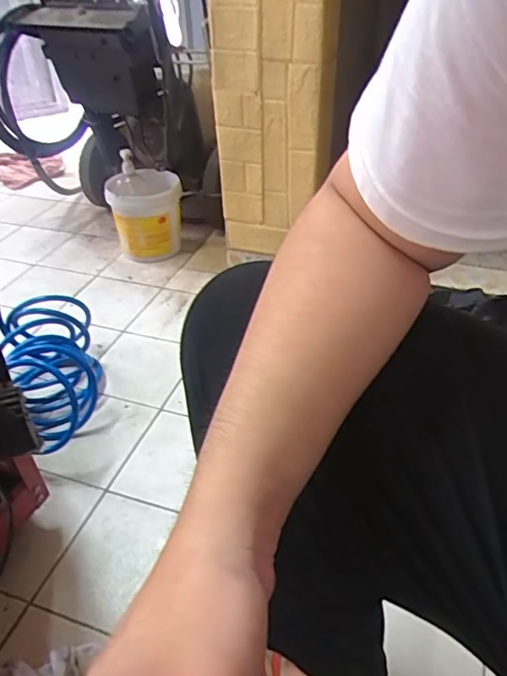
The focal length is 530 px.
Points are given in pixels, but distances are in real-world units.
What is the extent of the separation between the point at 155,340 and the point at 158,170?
524 millimetres

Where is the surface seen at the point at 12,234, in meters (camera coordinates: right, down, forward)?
(-0.783, -0.336, 1.728)

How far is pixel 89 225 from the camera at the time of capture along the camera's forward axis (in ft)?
5.76

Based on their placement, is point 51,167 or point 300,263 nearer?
point 300,263

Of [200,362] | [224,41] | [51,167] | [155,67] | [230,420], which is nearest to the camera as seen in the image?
[230,420]

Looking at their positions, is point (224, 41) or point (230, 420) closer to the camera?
point (230, 420)

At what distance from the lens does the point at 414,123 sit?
24.6 centimetres

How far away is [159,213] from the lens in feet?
4.67

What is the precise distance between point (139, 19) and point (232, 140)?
0.31m

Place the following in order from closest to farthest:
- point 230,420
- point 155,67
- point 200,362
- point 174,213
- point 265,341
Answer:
point 230,420
point 265,341
point 200,362
point 155,67
point 174,213

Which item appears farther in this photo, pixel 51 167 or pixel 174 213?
pixel 51 167

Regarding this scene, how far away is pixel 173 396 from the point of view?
42.11 inches

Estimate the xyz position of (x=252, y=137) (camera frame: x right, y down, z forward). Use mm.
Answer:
(-3, -458, 1216)

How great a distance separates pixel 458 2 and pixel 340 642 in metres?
0.51

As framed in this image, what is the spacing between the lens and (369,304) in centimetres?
31.7

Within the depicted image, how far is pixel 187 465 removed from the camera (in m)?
0.96

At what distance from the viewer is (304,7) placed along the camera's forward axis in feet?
3.47

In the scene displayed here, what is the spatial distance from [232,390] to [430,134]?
158 mm

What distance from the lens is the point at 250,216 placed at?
1.33 m

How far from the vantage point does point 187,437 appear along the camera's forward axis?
39.87 inches

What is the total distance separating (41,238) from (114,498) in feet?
3.59

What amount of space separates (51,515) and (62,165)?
1553 millimetres

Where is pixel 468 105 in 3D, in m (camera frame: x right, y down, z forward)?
(0.088, -0.095, 0.217)
